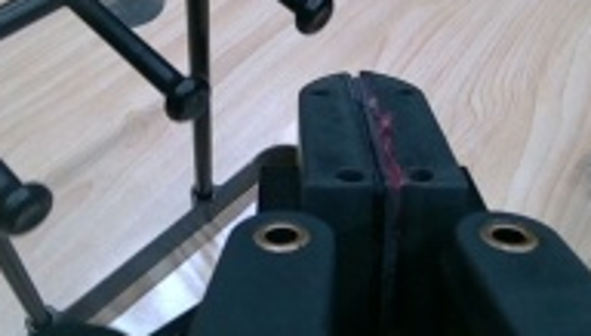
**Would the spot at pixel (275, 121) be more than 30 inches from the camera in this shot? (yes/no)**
no

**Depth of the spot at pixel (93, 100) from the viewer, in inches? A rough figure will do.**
15 inches

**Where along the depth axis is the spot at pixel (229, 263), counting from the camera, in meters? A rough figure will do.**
0.07 meters

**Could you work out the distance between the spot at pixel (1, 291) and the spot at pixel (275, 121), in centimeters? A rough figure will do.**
17 centimeters

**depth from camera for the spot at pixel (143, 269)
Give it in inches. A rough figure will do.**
12 inches

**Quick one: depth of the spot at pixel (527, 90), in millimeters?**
415 millimeters

